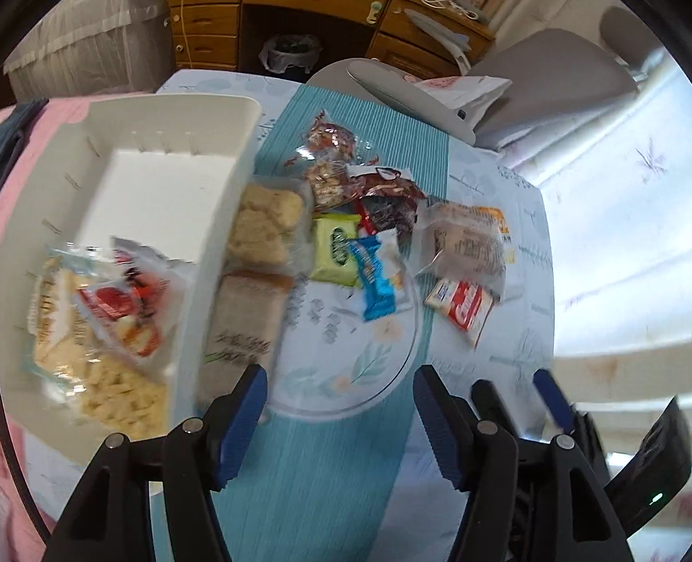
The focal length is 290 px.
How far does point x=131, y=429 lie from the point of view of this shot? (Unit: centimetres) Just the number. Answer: 15.6
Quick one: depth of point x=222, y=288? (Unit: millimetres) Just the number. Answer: 229
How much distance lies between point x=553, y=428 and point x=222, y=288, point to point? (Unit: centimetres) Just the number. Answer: 44.1
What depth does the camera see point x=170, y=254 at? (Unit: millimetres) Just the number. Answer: 237
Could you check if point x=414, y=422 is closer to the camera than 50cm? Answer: Yes.
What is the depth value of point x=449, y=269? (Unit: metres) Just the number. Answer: 0.275
